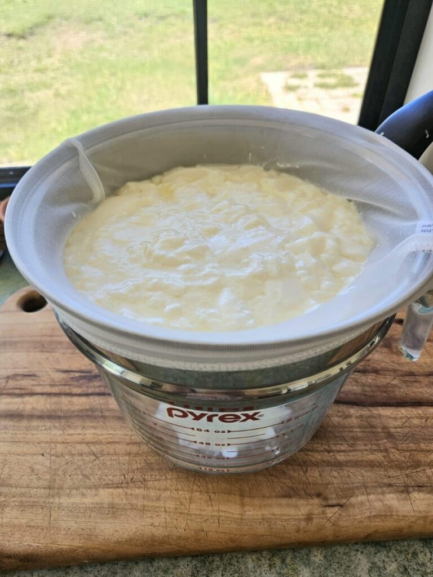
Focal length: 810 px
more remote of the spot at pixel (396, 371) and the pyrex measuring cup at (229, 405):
the spot at pixel (396, 371)
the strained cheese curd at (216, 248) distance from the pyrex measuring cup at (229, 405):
13 centimeters
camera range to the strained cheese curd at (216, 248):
60 centimeters
